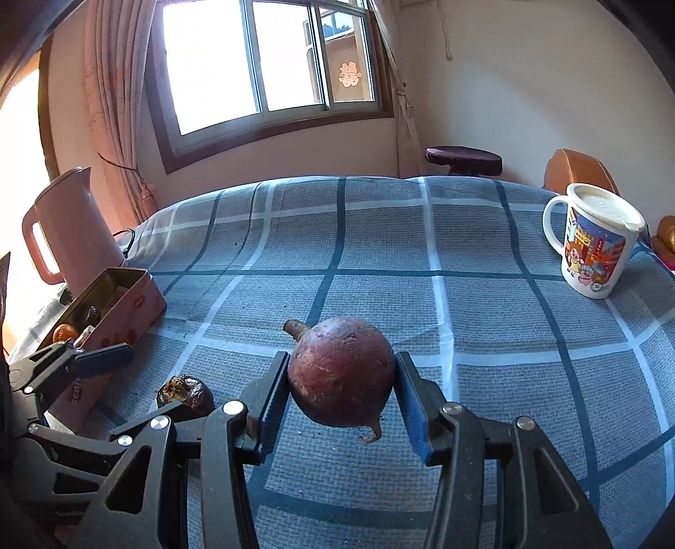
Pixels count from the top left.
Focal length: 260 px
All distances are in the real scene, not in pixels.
distance between the spot at pixel column 392, row 148 and the spot at pixel column 344, row 143	626mm
sensor-to-spot at pixel column 392, row 148 distance	2002mm
the spot at pixel column 230, row 320 depth estimate	223mm
